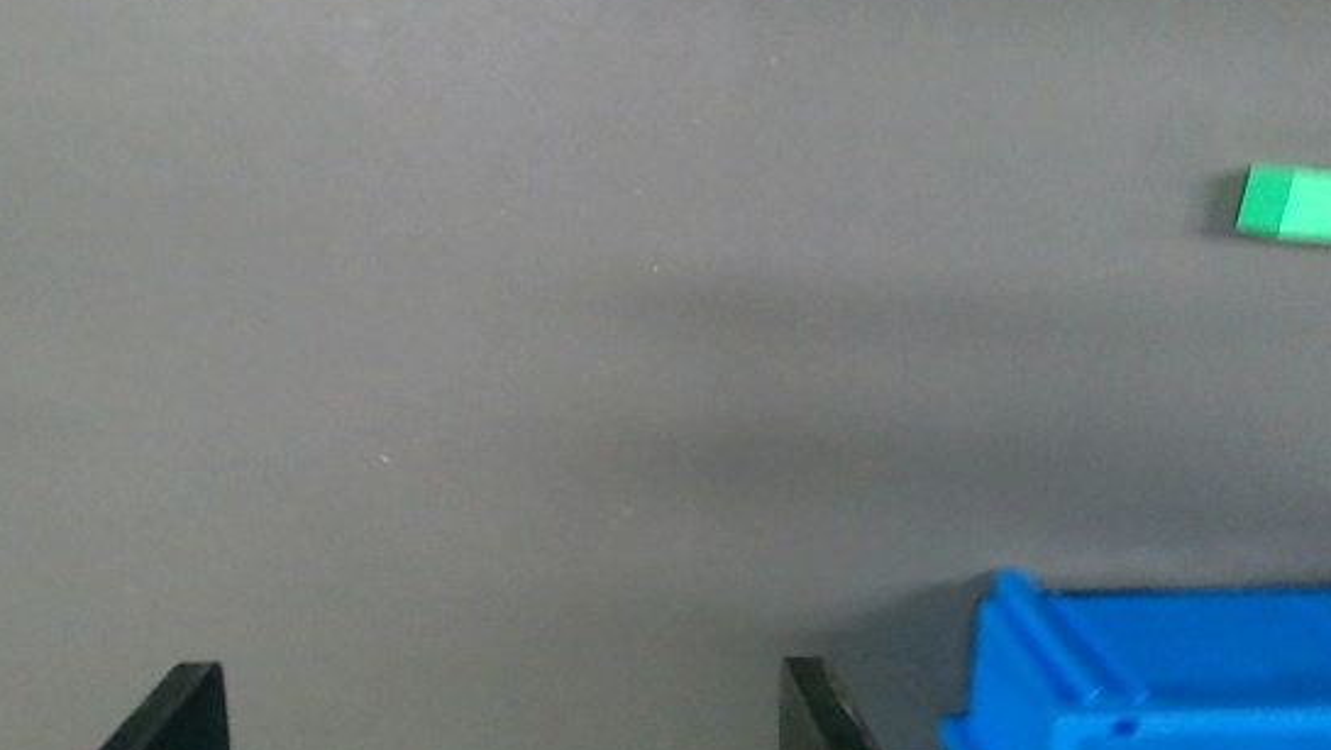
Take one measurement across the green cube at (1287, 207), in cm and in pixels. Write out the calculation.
Real span ≈ 4.2 cm
Endpoints: (1287, 167), (1287, 243)
Apparent span = 243 − 167 = 76 px
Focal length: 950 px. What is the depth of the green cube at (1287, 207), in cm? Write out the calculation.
Distance = focal length × real span / apparent span = 950 × 4.2 / 76 = 52.5 cm
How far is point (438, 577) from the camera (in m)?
0.640
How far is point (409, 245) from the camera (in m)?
0.572
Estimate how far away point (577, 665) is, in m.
0.657
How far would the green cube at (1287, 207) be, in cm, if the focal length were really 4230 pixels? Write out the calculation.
Distance = focal length × real span / apparent span = 4230 × 4.2 / 76 = 233.8 cm
